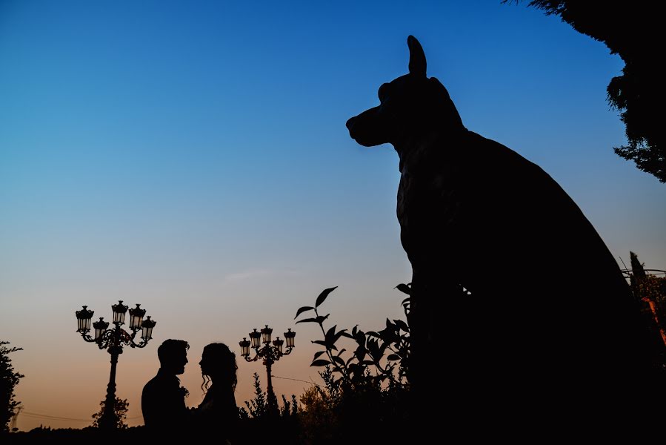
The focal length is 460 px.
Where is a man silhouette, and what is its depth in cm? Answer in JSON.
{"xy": [167, 391], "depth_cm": 337.1}
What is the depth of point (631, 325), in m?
1.267
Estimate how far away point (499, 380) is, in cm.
122.3
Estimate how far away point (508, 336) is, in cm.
126.9
